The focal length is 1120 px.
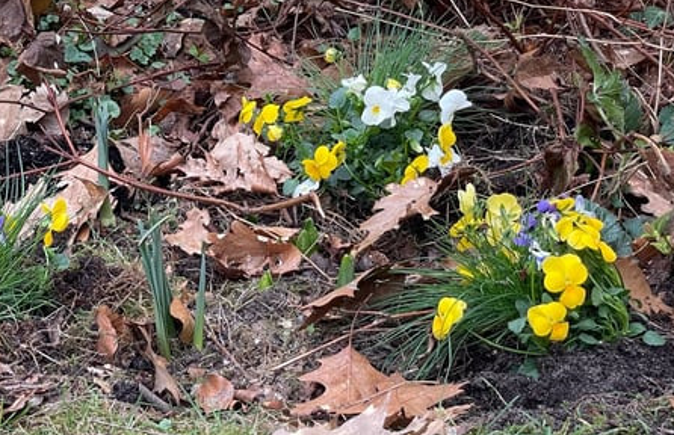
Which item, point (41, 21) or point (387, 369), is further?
point (41, 21)

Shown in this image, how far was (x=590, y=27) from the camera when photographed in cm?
306

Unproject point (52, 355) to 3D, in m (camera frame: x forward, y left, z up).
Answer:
(2.24, 0.57, -0.28)

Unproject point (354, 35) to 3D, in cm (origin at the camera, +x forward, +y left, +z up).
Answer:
(316, -5, 52)

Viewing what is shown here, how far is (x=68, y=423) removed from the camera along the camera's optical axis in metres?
2.02

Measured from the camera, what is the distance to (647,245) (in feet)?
7.39

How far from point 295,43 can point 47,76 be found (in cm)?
74

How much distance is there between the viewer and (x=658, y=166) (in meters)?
2.45

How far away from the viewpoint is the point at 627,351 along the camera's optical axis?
2141 mm

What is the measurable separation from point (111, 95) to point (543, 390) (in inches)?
63.3

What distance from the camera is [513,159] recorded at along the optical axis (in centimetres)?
279

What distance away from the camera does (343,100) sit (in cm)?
277

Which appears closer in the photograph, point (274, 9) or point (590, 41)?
point (590, 41)

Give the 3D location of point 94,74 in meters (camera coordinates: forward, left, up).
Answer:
(3.17, 0.69, 0.41)

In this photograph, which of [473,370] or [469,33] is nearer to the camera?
[473,370]

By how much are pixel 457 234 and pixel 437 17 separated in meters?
1.13

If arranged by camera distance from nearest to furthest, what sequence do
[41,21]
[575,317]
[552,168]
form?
[575,317]
[552,168]
[41,21]

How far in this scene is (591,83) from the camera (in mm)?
2784

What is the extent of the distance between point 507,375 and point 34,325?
963 millimetres

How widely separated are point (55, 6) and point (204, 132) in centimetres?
57

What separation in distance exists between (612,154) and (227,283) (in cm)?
93

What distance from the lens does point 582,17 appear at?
9.77 feet

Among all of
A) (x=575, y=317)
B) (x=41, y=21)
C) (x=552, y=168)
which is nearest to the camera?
(x=575, y=317)
